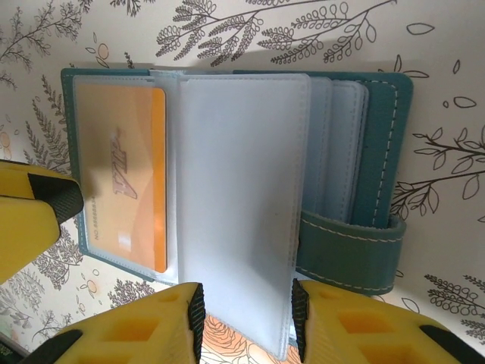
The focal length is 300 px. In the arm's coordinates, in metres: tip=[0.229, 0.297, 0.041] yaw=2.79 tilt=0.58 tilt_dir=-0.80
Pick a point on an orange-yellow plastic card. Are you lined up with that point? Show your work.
Orange-yellow plastic card: pixel (125, 174)
Where the gripper would land: (261, 281)
Offset right in the image ≈ -0.075 m
Offset up in the image ≈ 0.030 m
Image right, in the arm's axes = (cos(yaw), sin(yaw)) = (cos(2.79), sin(2.79)) = (-0.939, 0.344)
Image up, in the arm's axes = (-sin(yaw), cos(yaw)) = (-0.344, -0.939)
Move = offset right · image right + offset up · image up = -0.075 · (-0.939, 0.344) + 0.030 · (-0.344, -0.939) = (0.060, -0.054) m
Target = tip + move = (0.229, 0.297) + (0.060, -0.054) = (0.289, 0.243) m
Distance to move = √(0.060² + (-0.054)²) = 0.081 m
Lined up (within 0.02 m)? 0.081 ≥ 0.02, so no
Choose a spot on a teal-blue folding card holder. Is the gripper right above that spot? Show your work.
Teal-blue folding card holder: pixel (383, 152)
Where the gripper would land: (261, 281)
Offset right in the image ≈ 0.034 m
Offset up in the image ≈ 0.044 m
Image right, in the arm's axes = (cos(yaw), sin(yaw)) = (cos(2.79), sin(2.79)) = (-0.939, 0.344)
Image up, in the arm's axes = (-sin(yaw), cos(yaw)) = (-0.344, -0.939)
Move = offset right · image right + offset up · image up = 0.034 · (-0.939, 0.344) + 0.044 · (-0.344, -0.939) = (-0.047, -0.030) m
Target = tip + move = (0.229, 0.297) + (-0.047, -0.030) = (0.182, 0.267) m
Distance to move = √((-0.047)² + (-0.030)²) = 0.056 m
Lined up (within 0.02 m)? 0.056 ≥ 0.02, so no
